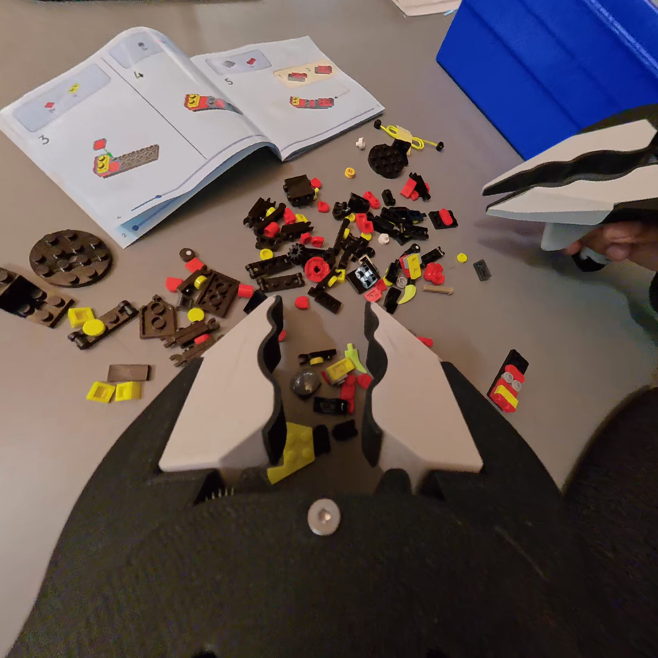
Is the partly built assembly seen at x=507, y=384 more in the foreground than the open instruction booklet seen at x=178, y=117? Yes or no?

No

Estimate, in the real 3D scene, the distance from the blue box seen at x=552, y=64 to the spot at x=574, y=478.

0.361 m

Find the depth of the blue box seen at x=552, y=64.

0.259 m

